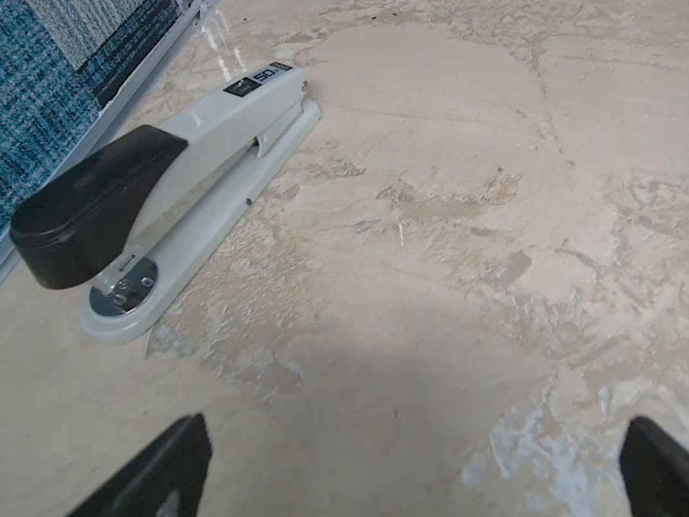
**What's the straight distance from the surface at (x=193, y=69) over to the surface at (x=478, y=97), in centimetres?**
Roughly 20.0 cm.

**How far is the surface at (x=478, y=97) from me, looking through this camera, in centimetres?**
Roughly 24.9 cm.

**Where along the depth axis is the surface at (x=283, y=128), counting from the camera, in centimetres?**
Roughly 24.2 cm.

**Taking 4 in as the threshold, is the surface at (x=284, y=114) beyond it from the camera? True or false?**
True.

